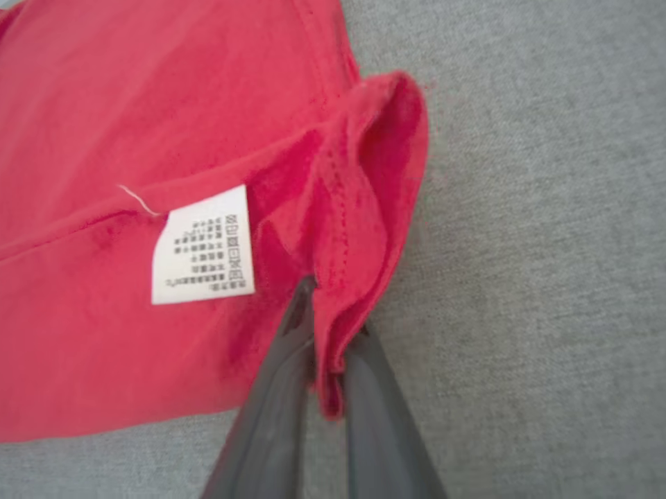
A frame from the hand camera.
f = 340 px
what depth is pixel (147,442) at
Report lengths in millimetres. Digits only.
108
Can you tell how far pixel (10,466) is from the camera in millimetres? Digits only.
125
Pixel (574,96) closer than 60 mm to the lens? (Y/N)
N.
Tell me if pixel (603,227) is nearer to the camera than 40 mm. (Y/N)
N.
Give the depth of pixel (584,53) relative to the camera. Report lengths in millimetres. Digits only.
96
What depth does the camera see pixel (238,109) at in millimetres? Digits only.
121
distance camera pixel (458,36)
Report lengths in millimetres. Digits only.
108
